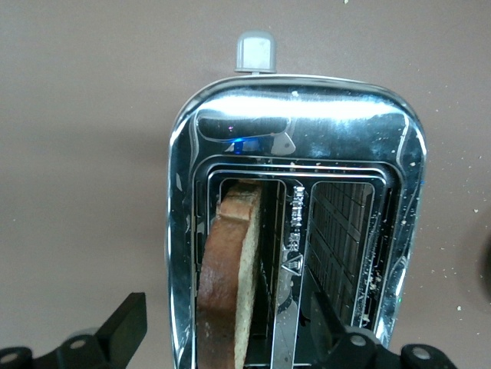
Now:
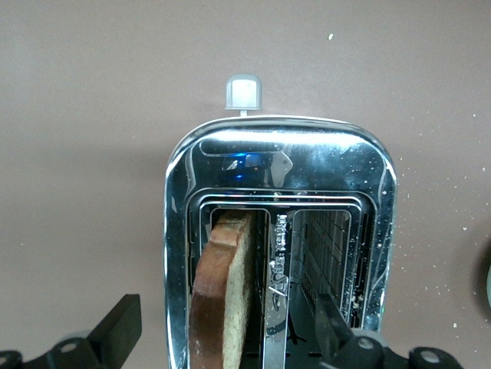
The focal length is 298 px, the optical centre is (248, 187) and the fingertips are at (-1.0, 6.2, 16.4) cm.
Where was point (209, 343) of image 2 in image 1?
[219, 325]
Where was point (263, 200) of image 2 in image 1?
[278, 170]
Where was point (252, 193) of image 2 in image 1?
[267, 162]
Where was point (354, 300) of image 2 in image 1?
[372, 281]
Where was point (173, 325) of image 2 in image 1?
[176, 305]
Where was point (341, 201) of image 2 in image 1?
[364, 173]
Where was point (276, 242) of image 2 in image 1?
[292, 217]
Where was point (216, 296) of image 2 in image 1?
[228, 274]
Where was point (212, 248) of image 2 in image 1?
[223, 222]
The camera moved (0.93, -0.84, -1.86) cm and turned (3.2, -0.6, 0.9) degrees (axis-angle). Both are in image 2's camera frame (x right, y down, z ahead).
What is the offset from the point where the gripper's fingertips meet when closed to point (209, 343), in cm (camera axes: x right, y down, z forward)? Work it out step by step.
Same point in image 1: (219, 325)
Lens distortion: small
Without the rotation = (219, 325) rotated by (-3.2, 0.6, -0.9) degrees = (224, 346)
Shift in x = 224 - 209 = 15 px
Pixels from centre = 224 - 248 = -24 px
Depth = (focal length * move right - pixels from centre * move ahead) / shift = (298 * 0.93 - (-24) * (-1.86)) / 15 = (277.14 - 44.64) / 15 = 232.5 / 15 = 15.5 cm
Right of the camera = (x - centre x) * depth / focal length = (209 - 248) * 15.5 / 298 = -2.0 cm
Down from the camera = (y - centre y) * depth / focal length = (343 - 187) * 15.5 / 298 = 8.1 cm
From the fingertips = (right, down, depth) - fingertips = (-2.0, 8.1, 15.5) - (-1.0, 6.2, 16.4) = (-1.0, 1.9, -0.9) cm
Between the fingers? maybe
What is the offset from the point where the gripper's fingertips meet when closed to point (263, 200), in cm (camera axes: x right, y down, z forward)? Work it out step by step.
Same point in image 1: (278, 170)
Lens distortion: small
Without the rotation = (278, 170) rotated by (-3.2, 0.6, -0.9) degrees = (281, 186)
Shift in x = 281 - 263 = 18 px
Pixels from centre = 281 - 248 = 33 px
Depth = (focal length * move right - pixels from centre * move ahead) / shift = (298 * 0.93 - 33 * (-1.86)) / 18 = (277.14 - (-61.38)) / 18 = 338.52 / 18 = 18.8 cm
Right of the camera = (x - centre x) * depth / focal length = (263 - 248) * 18.8 / 298 = 0.9 cm
Down from the camera = (y - centre y) * depth / focal length = (200 - 187) * 18.8 / 298 = 0.8 cm
From the fingertips = (right, down, depth) - fingertips = (0.9, 0.8, 18.8) - (-1.0, 6.2, 16.4) = (1.9, -5.4, 2.4) cm
Between the fingers? no
